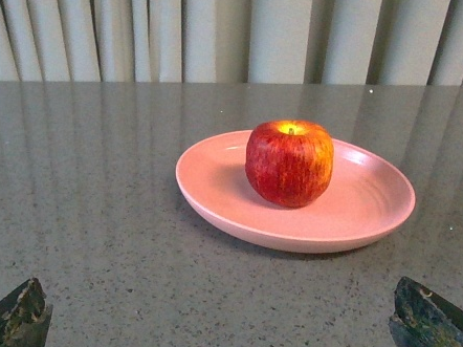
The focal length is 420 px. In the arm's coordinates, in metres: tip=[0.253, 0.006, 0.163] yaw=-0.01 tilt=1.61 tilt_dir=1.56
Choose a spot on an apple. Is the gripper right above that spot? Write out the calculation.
Apple: pixel (288, 160)
Spot straight below the gripper: below the picture
Gap right in the picture ≈ 0.080 m
Gap up in the picture ≈ 0.211 m
Picture right, in the arm's axes = (cos(yaw), sin(yaw)) = (cos(-0.01), sin(-0.01)) = (1.000, -0.010)
Picture up, in the arm's axes = (-sin(yaw), cos(yaw)) = (0.010, 1.000)
Move = gap right × picture right + gap up × picture up = 0.080 × (1.000, -0.010) + 0.211 × (0.010, 1.000) = (0.082, 0.210) m
New position = tip + move = (0.253, 0.006) + (0.082, 0.210) = (0.335, 0.216) m
Length of the move = √(0.082² + 0.210²) = 0.225 m
Lined up (within 0.02 m)? 0.225 ≥ 0.02, so no
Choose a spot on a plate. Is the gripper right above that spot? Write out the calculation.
Plate: pixel (362, 220)
Spot straight below the gripper: below the picture
Gap right in the picture ≈ 0.145 m
Gap up in the picture ≈ 0.203 m
Picture right, in the arm's axes = (cos(yaw), sin(yaw)) = (cos(-0.01), sin(-0.01)) = (1.000, -0.010)
Picture up, in the arm's axes = (-sin(yaw), cos(yaw)) = (0.010, 1.000)
Move = gap right × picture right + gap up × picture up = 0.145 × (1.000, -0.010) + 0.203 × (0.010, 1.000) = (0.147, 0.202) m
New position = tip + move = (0.253, 0.006) + (0.147, 0.202) = (0.400, 0.208) m
Length of the move = √(0.147² + 0.202²) = 0.250 m
Lined up (within 0.02 m)? 0.250 ≥ 0.02, so no
